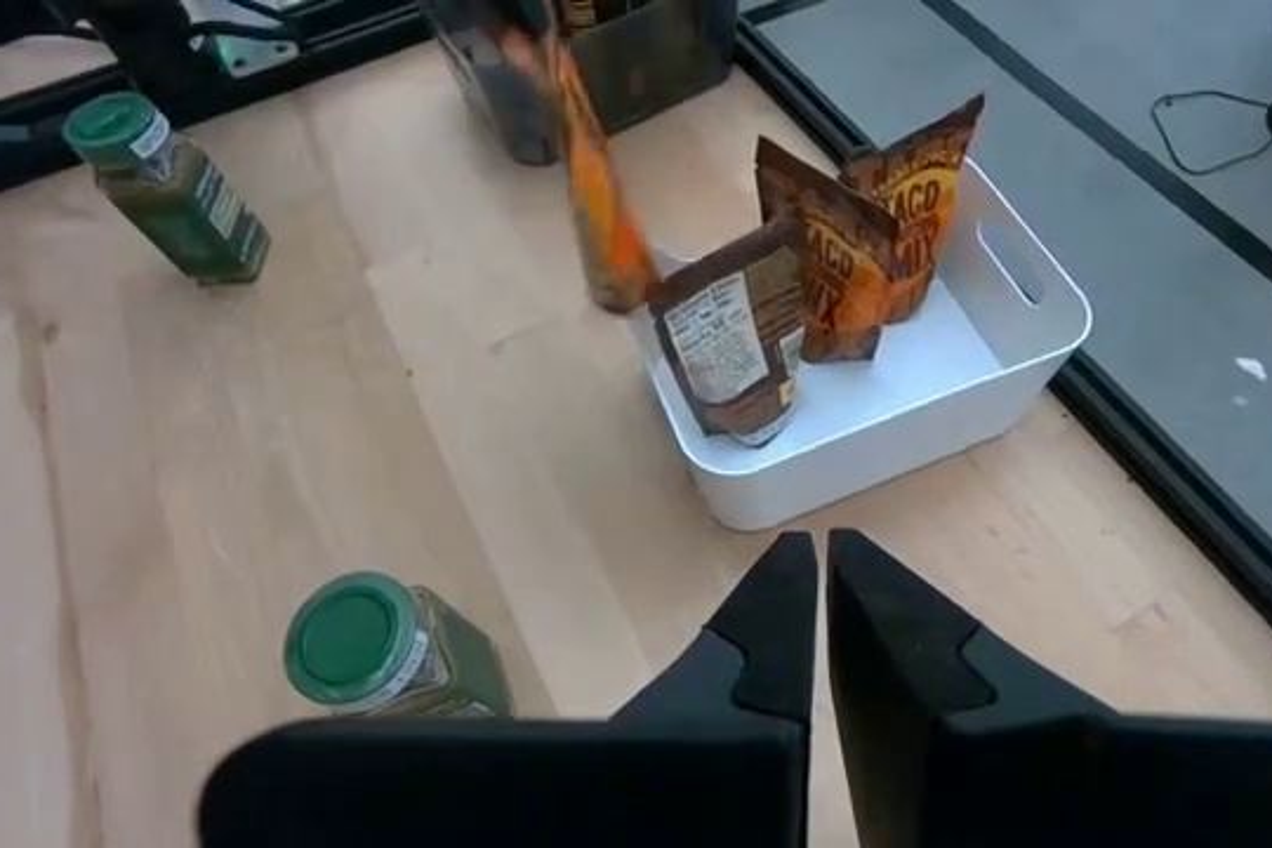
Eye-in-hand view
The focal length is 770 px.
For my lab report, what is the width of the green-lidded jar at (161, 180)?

55 mm

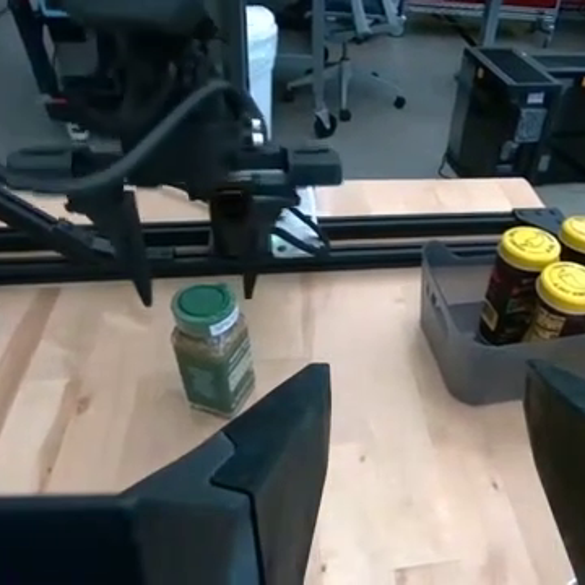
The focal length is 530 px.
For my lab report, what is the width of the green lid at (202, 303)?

42 mm

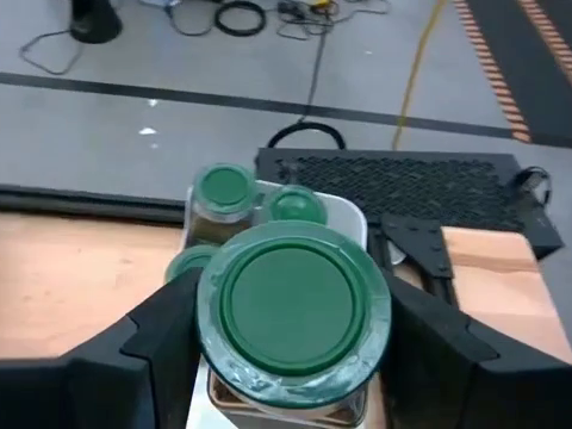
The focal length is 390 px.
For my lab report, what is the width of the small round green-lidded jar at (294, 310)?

42 mm

